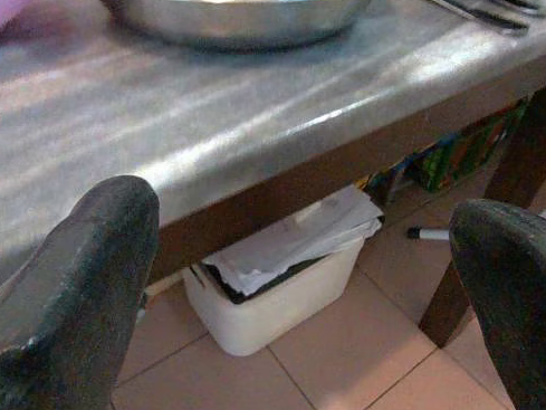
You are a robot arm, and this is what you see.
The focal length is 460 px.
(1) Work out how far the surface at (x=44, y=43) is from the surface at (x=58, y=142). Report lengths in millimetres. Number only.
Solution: 73
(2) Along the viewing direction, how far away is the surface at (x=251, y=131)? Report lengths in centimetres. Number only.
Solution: 15.8
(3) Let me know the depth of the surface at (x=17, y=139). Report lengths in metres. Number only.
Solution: 0.147
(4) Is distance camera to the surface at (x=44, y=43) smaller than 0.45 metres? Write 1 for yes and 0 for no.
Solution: 1
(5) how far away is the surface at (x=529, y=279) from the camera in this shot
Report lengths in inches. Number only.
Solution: 2.9
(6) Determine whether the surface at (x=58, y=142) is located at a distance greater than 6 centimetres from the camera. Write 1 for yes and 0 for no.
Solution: 1
